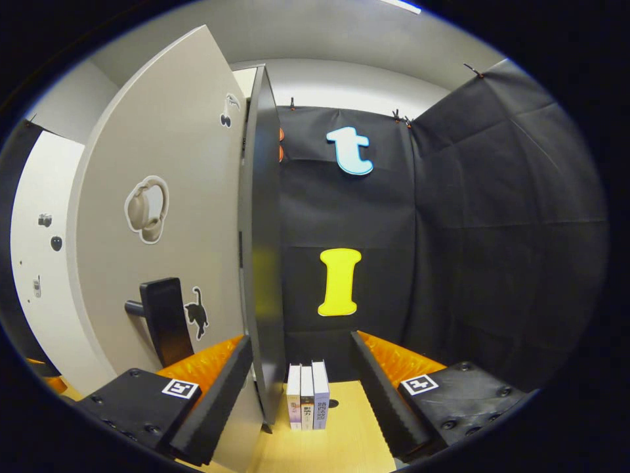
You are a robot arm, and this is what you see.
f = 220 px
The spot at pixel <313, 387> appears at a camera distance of 37 centimeters.
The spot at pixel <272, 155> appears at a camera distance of 46 centimeters.
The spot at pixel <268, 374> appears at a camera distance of 32 centimeters.
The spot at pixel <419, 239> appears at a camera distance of 82 centimeters.
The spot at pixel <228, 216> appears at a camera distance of 27 centimeters.
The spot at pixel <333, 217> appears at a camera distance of 78 centimeters.
